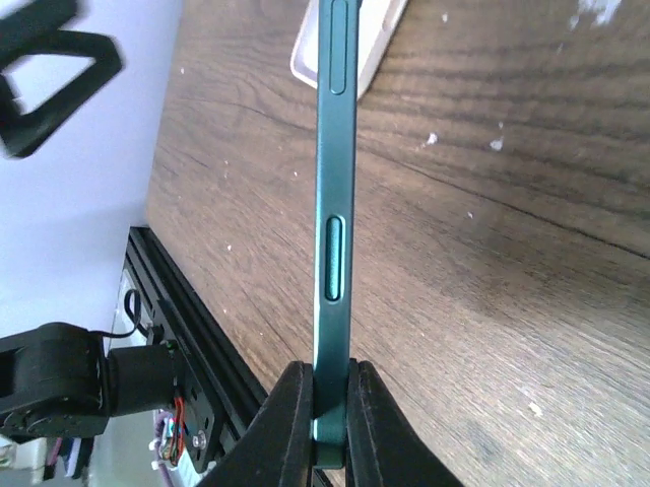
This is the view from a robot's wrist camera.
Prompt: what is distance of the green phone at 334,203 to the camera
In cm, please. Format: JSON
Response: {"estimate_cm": 8.0}

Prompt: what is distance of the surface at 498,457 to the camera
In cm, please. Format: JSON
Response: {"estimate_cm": 15.2}

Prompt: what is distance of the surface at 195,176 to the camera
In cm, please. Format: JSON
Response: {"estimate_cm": 41.6}

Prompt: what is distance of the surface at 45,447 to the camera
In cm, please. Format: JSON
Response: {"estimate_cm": 110.1}

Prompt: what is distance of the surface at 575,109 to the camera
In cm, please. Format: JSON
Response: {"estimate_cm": 13.9}

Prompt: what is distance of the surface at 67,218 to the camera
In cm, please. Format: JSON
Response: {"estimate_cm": 57.1}

